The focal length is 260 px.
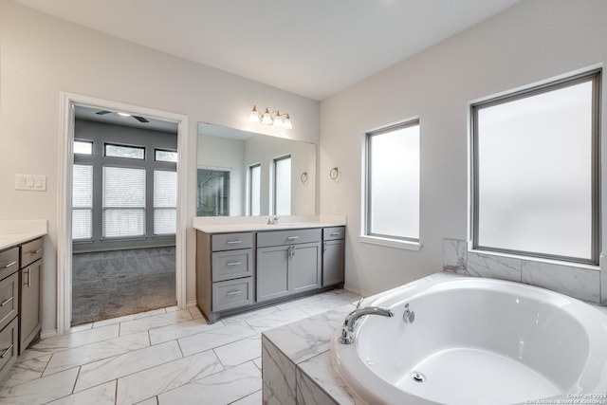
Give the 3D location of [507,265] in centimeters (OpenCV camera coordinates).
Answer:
(149, 46, 188)

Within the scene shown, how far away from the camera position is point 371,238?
2.89 meters

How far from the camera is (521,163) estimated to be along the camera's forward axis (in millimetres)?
1923

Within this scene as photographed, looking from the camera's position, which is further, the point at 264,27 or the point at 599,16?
the point at 264,27

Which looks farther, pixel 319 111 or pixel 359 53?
pixel 319 111

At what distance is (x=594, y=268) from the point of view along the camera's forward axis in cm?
154

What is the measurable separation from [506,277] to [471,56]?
1738mm

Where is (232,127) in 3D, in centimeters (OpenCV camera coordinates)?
(-79, -84, 289)

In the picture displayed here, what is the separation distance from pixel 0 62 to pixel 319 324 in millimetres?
2862

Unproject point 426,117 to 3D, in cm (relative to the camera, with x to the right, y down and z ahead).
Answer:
(113, -79, 238)

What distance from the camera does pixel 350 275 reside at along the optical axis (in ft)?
10.3

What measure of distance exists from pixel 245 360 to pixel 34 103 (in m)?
2.49

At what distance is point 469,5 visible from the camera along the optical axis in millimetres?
1845

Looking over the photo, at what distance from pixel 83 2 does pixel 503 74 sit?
10.3 feet

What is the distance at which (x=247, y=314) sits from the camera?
2.48 m

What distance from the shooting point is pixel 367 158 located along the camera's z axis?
121 inches

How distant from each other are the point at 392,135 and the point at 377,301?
1.95 meters

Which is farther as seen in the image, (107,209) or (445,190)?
(107,209)

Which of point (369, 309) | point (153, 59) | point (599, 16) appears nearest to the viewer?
point (369, 309)

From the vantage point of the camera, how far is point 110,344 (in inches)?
75.7

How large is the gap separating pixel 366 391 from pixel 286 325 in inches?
21.5

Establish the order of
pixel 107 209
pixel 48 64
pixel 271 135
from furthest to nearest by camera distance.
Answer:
pixel 107 209, pixel 271 135, pixel 48 64

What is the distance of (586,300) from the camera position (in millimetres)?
1557
